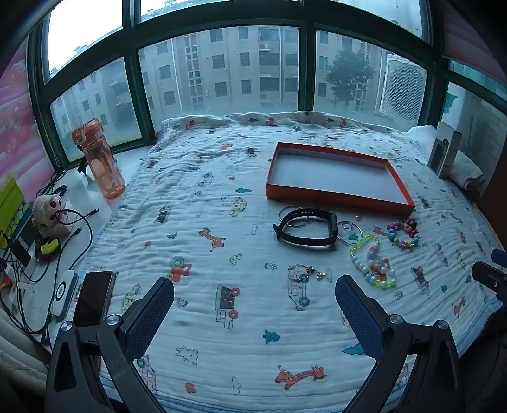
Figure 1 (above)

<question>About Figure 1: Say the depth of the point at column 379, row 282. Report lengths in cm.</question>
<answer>21.6 cm.</answer>
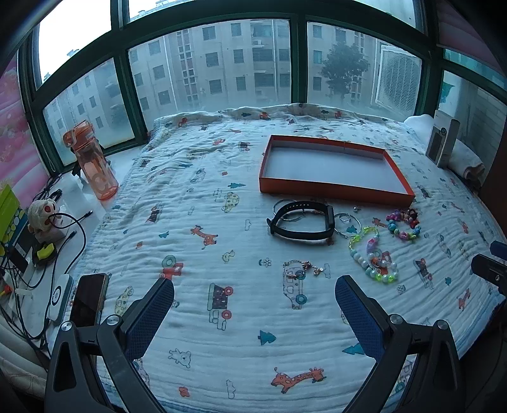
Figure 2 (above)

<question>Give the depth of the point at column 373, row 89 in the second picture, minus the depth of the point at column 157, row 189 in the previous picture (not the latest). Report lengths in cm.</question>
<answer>14.6 cm.</answer>
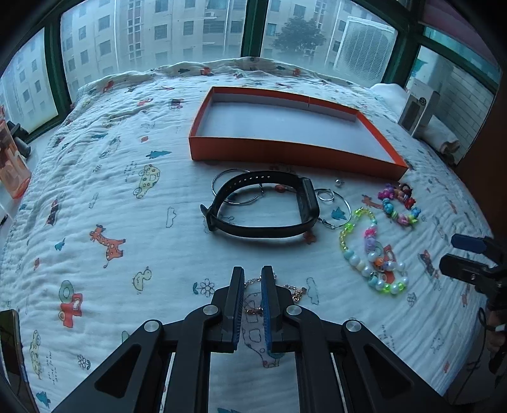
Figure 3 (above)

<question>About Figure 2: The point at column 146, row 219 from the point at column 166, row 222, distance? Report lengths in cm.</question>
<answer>5.1 cm.</answer>
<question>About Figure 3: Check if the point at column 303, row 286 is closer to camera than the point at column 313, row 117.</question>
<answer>Yes.</answer>
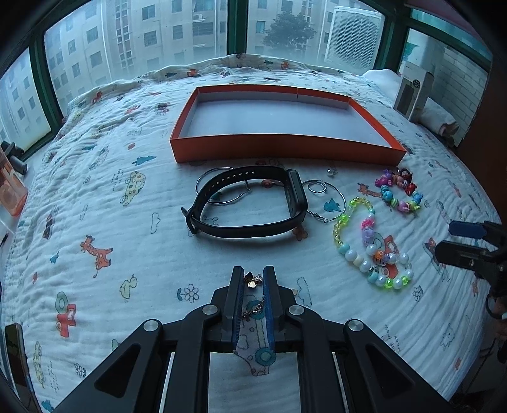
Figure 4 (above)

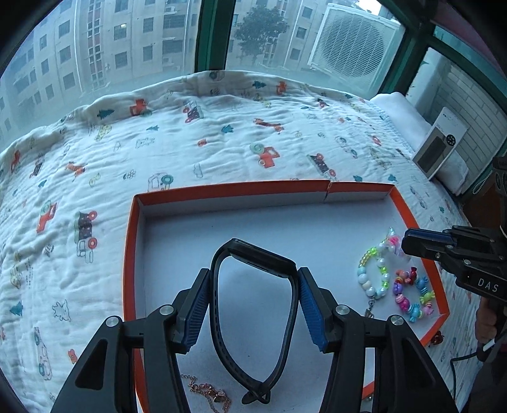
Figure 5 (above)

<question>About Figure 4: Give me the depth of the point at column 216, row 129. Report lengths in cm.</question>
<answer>23.7 cm.</answer>
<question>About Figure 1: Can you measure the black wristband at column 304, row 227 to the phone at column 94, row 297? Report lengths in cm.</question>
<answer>35.8 cm.</answer>
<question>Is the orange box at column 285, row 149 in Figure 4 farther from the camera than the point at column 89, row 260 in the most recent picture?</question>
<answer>Yes.</answer>
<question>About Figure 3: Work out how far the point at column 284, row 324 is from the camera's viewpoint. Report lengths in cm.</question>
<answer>7.0 cm.</answer>
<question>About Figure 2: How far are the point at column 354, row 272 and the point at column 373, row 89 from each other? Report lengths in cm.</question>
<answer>75.5 cm.</answer>
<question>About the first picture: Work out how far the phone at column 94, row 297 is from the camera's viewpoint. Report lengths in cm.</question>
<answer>20.8 cm.</answer>
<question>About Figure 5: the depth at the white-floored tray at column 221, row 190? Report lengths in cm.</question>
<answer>16.1 cm.</answer>
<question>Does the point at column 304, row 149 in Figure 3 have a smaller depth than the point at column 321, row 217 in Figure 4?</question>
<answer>No.</answer>
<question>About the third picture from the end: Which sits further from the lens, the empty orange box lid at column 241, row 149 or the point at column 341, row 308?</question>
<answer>The empty orange box lid at column 241, row 149.</answer>
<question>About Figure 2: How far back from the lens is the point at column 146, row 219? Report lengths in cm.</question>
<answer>31.8 cm.</answer>
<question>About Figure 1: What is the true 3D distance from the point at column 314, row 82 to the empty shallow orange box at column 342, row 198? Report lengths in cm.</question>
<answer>49.3 cm.</answer>
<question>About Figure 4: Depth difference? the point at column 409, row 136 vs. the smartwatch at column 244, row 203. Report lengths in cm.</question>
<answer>13.3 cm.</answer>
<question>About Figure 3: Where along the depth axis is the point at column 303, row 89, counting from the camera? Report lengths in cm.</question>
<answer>41.5 cm.</answer>
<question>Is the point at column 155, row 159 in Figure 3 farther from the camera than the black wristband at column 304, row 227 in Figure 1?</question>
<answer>No.</answer>
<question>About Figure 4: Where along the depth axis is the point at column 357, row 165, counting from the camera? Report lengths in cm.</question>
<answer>21.2 cm.</answer>
